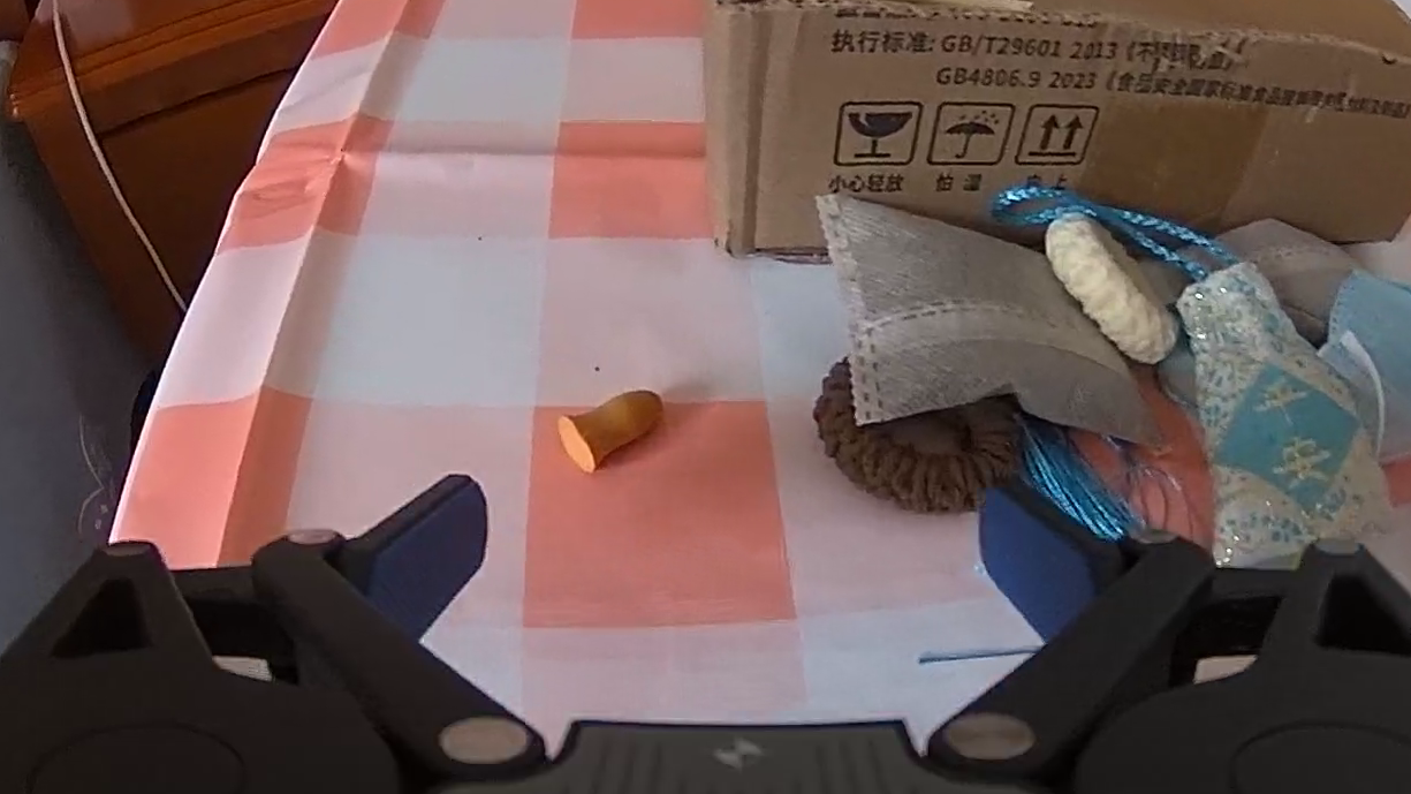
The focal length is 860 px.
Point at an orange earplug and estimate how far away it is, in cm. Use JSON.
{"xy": [612, 428], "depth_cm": 18.1}
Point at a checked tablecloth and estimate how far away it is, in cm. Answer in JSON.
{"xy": [471, 203], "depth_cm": 23.8}
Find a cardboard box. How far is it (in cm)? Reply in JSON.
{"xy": [1082, 111], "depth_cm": 19.8}
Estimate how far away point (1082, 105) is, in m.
0.197
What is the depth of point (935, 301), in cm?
18.7
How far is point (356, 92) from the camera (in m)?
0.268
